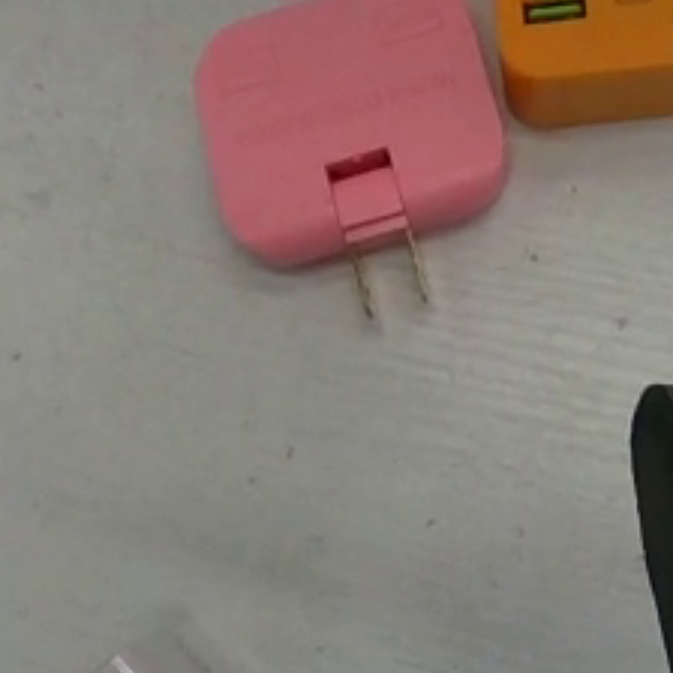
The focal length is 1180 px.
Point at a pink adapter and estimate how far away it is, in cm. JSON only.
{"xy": [347, 106], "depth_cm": 26.0}
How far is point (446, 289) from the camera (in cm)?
26.5
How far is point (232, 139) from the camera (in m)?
0.264
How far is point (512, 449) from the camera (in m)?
0.255
